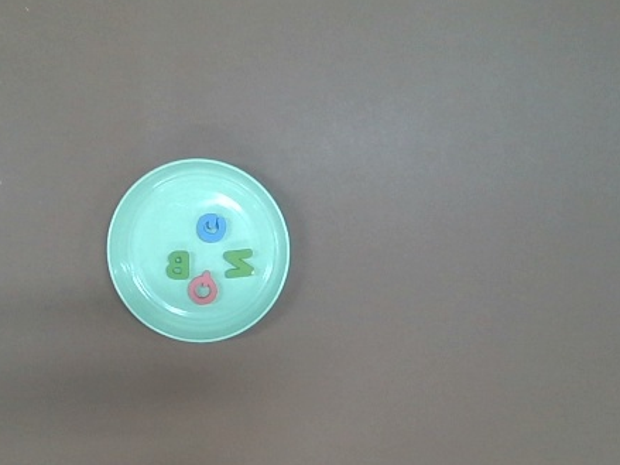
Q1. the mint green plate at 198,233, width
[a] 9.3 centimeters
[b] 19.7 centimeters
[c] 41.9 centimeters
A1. b

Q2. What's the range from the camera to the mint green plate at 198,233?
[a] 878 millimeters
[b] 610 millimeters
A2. b

